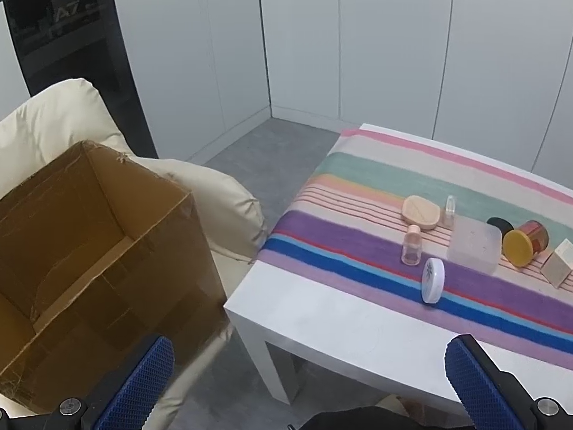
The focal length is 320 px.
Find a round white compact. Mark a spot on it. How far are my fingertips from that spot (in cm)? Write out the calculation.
Where the fingertips would meet: pixel (308, 328), depth ≈ 13.1 cm
Round white compact: pixel (432, 274), depth ≈ 36.9 cm
Forward = object depth − fingertip depth = 36.9 − 13.1 = 23.8 cm
Right of the fingertips ≈ 14.9 cm
Down from the fingertips ≈ 0.2 cm
Distance = √(forward² + right² + down²) = √(23.8² + 14.9² + 0.2²) = 28.1 cm
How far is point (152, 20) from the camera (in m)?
0.866
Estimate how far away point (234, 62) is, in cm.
131.9
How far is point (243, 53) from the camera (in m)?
1.338
